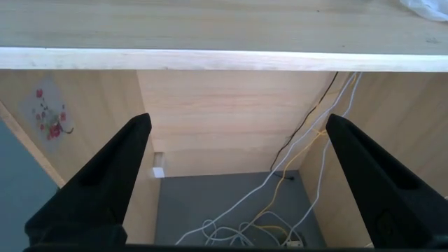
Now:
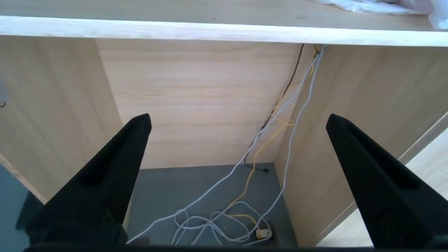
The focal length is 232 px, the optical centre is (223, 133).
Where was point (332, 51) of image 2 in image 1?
hidden
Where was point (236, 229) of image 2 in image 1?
[266, 241]
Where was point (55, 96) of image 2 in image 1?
[104, 116]
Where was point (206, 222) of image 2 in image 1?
[235, 233]
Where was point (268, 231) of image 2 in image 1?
[299, 243]
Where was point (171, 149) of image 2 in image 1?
[197, 158]
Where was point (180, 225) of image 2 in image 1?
[208, 236]
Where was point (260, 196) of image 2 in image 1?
[288, 205]
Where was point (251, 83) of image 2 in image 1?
[288, 91]
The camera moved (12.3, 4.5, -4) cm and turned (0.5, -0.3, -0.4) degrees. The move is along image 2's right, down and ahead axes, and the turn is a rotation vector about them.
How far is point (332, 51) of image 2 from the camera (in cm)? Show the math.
In image 1: hidden, so can't triangulate
Estimated depth ≈ 68.6 cm
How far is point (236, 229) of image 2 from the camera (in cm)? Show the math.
In image 1: (266, 241)
Lens distortion: small
Corrected for the turn = (266, 241) rotated by (-0.5, 0.3, 0.4) degrees = (267, 244)
Parallax in x = 267 - 236 = 31 px
Pixels from centre = 267 - 223 = 44 px
Depth = (focal length × move right - pixels from centre × move ahead) / parallax = (232 × 12.3 - 44 × (-4)) / 31 = (2853.6 - (-176)) / 31 = 3029.6 / 31 = 97.7 cm
